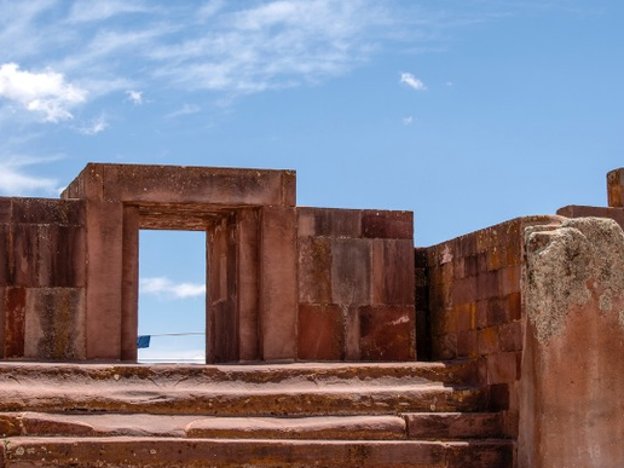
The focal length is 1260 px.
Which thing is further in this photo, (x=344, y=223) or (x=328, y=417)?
(x=344, y=223)

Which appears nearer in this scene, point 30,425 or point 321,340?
point 30,425

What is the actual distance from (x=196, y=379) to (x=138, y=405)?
770mm

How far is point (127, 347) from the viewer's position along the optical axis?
13.2m

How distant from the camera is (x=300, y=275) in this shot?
13.7 metres

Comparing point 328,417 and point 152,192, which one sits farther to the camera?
point 152,192

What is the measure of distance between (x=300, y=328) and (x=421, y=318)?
154 cm

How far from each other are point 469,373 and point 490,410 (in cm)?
62

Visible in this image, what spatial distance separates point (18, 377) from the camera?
1124 cm

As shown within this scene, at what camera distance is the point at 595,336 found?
1073 centimetres

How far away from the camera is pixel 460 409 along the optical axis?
11617 millimetres

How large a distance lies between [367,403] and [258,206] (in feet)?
10.1

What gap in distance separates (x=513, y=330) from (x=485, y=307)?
0.97 meters

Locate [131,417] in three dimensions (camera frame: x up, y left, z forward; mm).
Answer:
(-1577, 1552, 10701)

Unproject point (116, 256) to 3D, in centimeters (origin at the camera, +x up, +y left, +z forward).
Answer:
(-24, 205, 1316)

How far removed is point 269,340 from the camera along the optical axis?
13.3m

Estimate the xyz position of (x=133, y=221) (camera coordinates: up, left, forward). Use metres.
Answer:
(0.13, 1.91, 13.45)

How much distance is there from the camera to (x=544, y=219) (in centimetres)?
1175

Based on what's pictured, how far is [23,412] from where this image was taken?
10472 millimetres

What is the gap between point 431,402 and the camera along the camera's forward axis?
1152cm

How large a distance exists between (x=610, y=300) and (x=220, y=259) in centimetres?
513
